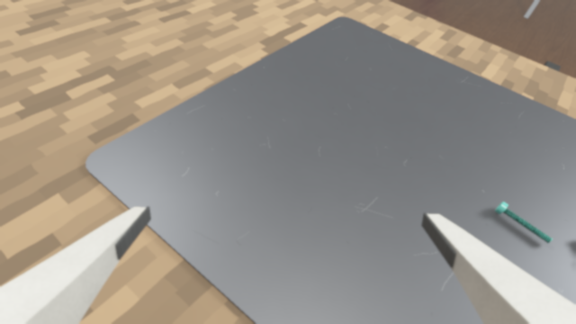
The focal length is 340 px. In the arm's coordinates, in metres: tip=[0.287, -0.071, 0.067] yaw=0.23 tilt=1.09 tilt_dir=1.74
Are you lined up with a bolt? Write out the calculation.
Bolt: pixel (523, 222)
Where the gripper would land if lowered straight down: (271, 280)
Gap right in the image: about 0.148 m
Gap up in the image: about 0.042 m
Image right, in the arm's axes = (cos(yaw), sin(yaw)) = (cos(0.23), sin(0.23)) = (0.974, 0.228)
Image up, in the arm's axes = (-sin(yaw), cos(yaw)) = (-0.228, 0.974)
Move = gap right * image right + gap up * image up = 0.148 * (0.974, 0.228) + 0.042 * (-0.228, 0.974) = (0.135, 0.075) m
Target = tip + move = (0.287, -0.071) + (0.135, 0.075) = (0.422, 0.004) m
Length of the move = sqrt(0.135^2 + 0.075^2) = 0.154 m
Lined up (within 0.02 m)? 0.154 >= 0.02, so no
